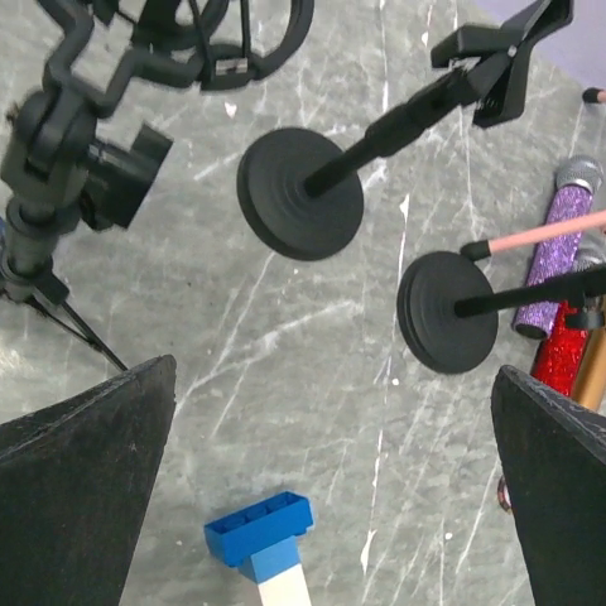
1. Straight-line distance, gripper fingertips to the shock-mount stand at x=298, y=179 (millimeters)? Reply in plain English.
The shock-mount stand at x=298, y=179 is located 305 mm from the end effector's fingertips.
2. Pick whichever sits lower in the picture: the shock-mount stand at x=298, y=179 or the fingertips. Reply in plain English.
In the picture, the fingertips appear lower than the shock-mount stand at x=298, y=179.
